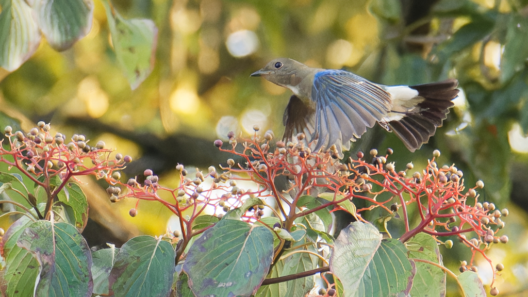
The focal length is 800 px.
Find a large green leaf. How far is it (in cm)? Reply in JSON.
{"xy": [59, 259], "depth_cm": 61.1}
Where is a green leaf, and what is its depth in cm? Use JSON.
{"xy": [353, 253], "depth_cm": 60.3}
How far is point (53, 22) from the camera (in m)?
0.799
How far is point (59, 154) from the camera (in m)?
0.648
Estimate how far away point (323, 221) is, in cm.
71.1
